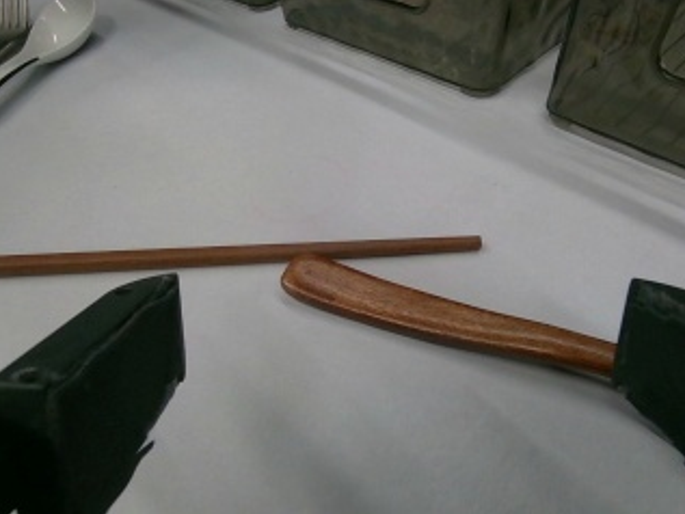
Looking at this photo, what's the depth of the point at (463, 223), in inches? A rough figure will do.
The point at (463, 223) sits about 7 in away.
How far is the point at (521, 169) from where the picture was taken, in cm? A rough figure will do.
It's roughly 18 cm from the lens.
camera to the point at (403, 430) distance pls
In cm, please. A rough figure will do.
12 cm.
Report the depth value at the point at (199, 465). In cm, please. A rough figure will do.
Somewhere near 12 cm.
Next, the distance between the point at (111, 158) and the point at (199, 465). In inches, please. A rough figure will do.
I'd say 6 in.
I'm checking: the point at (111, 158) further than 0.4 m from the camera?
No
